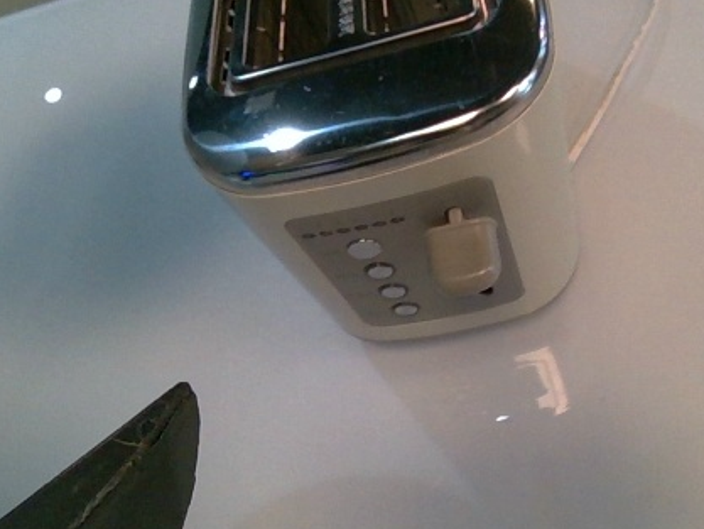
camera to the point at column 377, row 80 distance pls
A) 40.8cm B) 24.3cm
B) 24.3cm
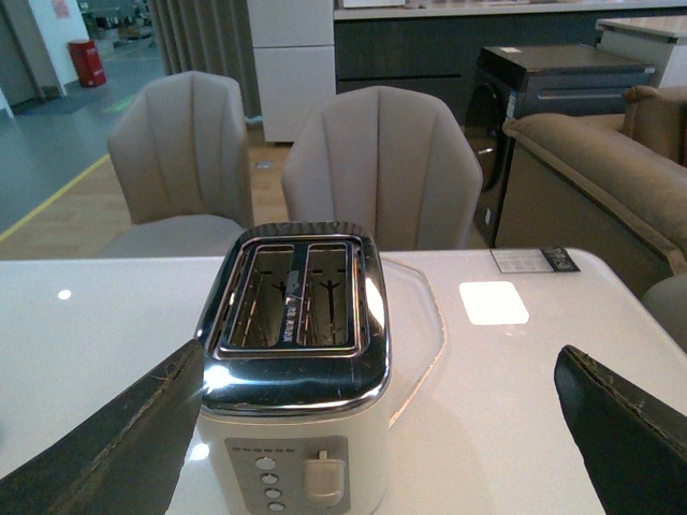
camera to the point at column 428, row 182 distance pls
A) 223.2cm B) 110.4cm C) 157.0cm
B) 110.4cm
